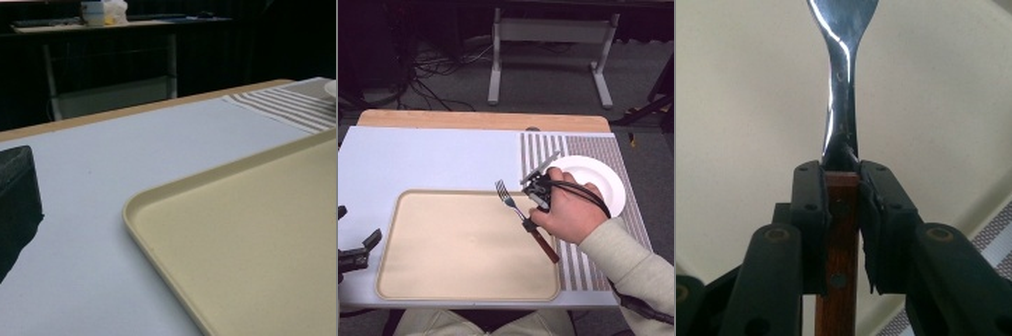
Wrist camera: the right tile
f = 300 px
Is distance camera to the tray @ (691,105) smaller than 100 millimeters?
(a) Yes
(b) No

(b) No

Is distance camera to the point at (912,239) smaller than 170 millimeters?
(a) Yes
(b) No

(a) Yes

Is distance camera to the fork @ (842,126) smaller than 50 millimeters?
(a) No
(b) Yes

(a) No

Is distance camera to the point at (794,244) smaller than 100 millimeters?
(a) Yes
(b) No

(a) Yes

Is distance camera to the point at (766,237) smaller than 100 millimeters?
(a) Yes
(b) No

(a) Yes

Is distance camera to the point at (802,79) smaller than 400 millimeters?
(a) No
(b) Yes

(b) Yes

